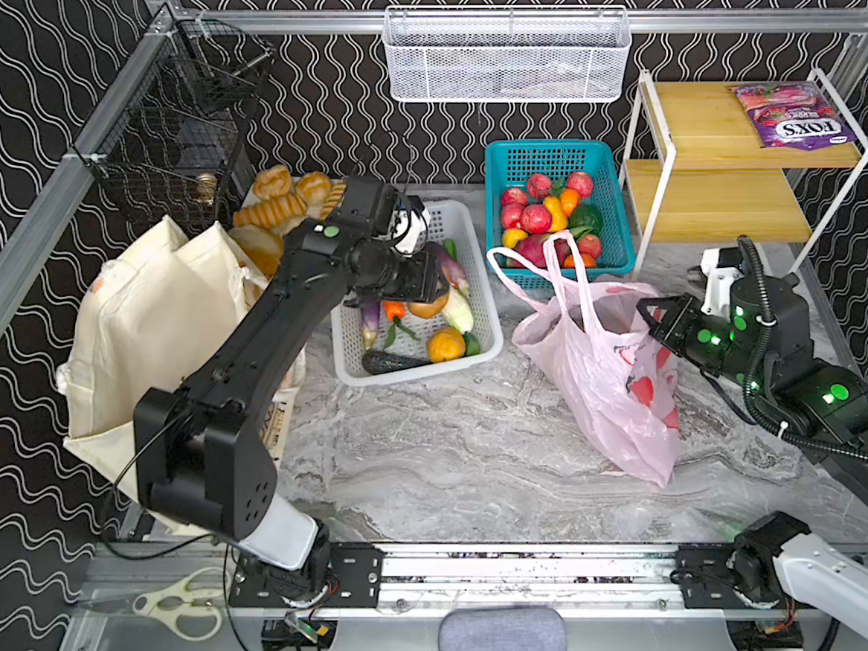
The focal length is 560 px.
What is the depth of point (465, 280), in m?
1.010
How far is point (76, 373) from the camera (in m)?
0.647
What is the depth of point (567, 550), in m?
0.790
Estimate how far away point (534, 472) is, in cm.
85.5
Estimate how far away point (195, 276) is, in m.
0.788
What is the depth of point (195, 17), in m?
0.927
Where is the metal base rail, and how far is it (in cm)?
(623, 577), 76.9 cm
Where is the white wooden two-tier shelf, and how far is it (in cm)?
(707, 161), 80.5 cm
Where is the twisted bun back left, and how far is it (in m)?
(270, 181), 1.181 m
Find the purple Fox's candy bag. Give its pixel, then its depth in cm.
(798, 114), 82.2 cm
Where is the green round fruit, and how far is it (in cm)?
(584, 218), 109.5 cm
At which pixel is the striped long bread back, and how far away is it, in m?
(266, 213), 1.132 m
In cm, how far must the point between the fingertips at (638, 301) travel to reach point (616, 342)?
7.1
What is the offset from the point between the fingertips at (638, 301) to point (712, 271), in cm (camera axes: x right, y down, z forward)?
7.1, -4.4, -6.9
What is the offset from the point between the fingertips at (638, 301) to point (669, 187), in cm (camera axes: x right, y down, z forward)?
7.1, -16.1, 9.1
